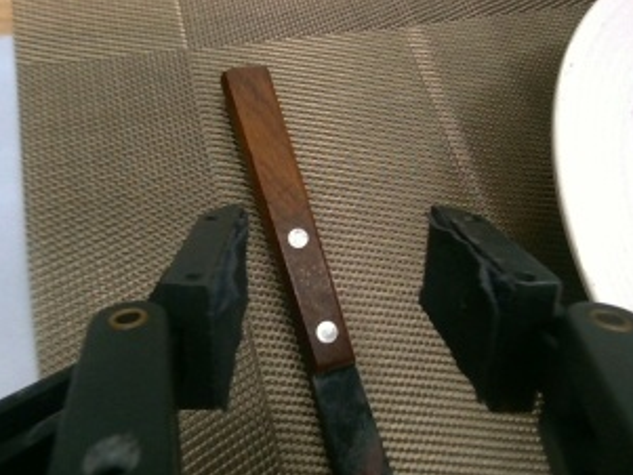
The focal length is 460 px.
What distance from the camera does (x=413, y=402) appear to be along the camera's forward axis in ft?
0.438

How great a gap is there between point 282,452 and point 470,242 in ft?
0.254

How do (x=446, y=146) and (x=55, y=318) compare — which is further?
(x=446, y=146)

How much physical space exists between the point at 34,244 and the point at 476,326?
121mm

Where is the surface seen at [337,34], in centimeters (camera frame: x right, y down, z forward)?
(0.8, -7.8, 17.5)

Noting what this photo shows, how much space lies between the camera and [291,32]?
0.171 meters

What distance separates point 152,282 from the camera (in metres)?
0.131

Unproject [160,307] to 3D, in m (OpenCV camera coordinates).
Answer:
(-0.025, 0.011, 0.072)

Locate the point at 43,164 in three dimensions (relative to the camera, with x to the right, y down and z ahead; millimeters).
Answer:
(-86, -23, 137)

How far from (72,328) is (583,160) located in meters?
0.149

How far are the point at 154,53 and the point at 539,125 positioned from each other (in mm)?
144

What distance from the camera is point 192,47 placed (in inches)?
6.35

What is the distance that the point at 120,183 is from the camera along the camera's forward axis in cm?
14.0

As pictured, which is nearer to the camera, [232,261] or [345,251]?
[232,261]

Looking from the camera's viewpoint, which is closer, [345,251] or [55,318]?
[55,318]

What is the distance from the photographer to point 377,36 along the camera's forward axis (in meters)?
0.177

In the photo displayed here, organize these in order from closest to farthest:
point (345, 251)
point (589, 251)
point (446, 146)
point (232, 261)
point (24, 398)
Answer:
point (24, 398) → point (232, 261) → point (589, 251) → point (345, 251) → point (446, 146)

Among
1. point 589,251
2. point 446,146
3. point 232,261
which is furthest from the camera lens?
point 446,146

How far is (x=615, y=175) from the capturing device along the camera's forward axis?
13.5cm

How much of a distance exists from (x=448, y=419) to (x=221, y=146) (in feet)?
0.359

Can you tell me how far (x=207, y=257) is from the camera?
3.20 inches

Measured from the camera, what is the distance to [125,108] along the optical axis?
14.9 cm

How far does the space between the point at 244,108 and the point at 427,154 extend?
66mm
